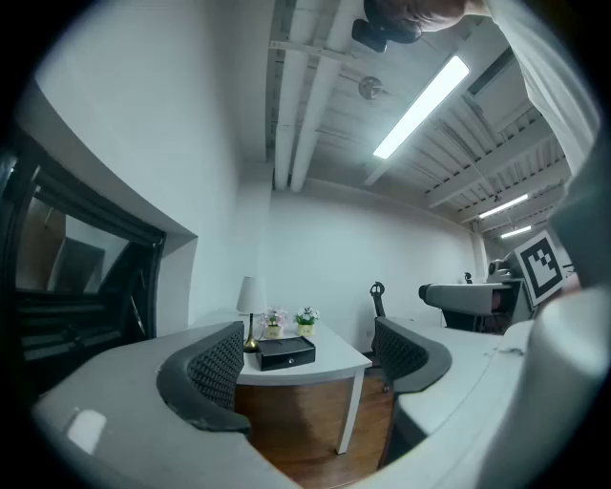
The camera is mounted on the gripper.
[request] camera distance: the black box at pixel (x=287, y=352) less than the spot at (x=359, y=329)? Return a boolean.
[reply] true
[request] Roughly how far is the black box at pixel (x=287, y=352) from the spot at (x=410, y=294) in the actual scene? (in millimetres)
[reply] 2361 millimetres
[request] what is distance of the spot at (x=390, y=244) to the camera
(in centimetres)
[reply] 210.8 centimetres
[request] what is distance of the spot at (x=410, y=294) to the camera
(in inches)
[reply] 79.0 inches
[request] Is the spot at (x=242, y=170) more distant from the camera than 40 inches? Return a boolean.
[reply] true
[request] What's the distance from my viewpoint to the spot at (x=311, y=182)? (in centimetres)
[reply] 203.4 centimetres
